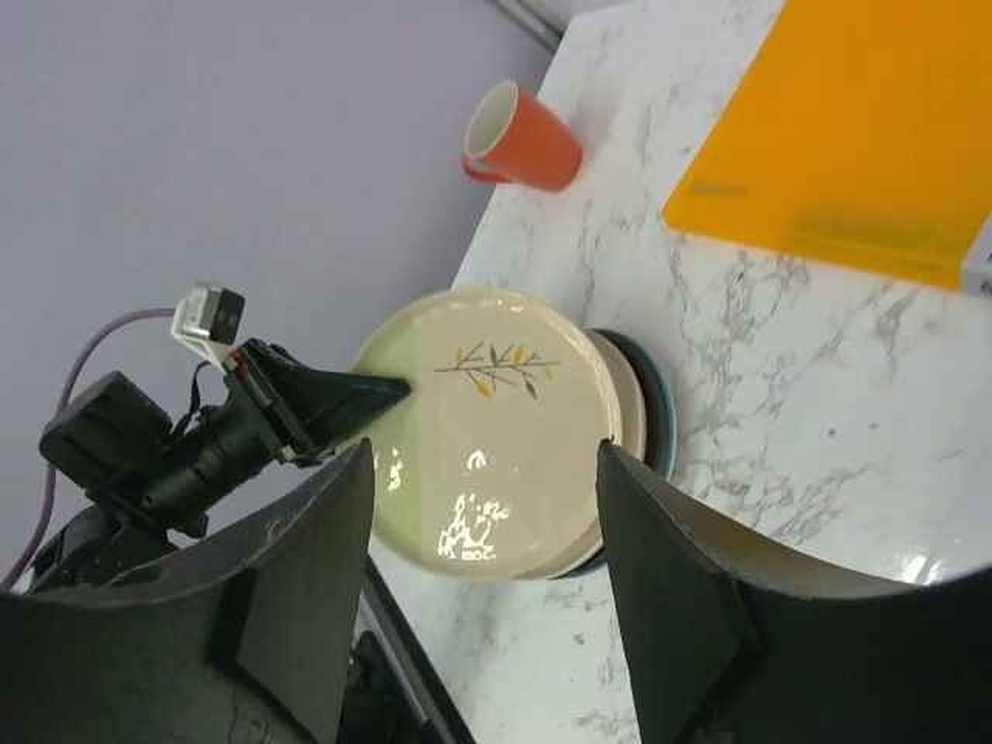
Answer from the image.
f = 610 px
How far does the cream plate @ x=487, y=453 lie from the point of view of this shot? 0.435 meters
